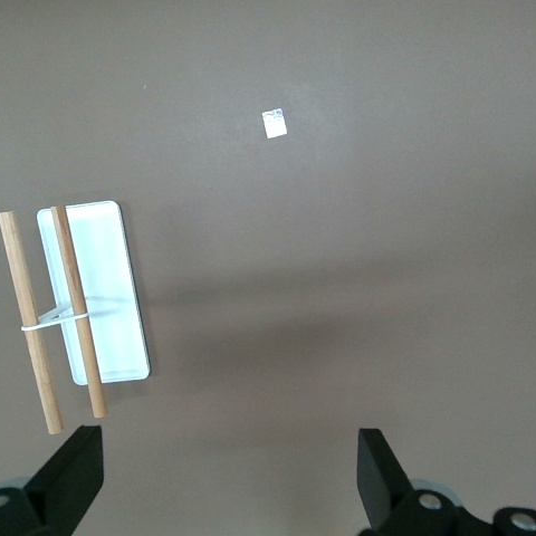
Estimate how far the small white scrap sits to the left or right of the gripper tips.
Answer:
28 millimeters to the right
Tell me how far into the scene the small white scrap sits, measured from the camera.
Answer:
528 millimeters
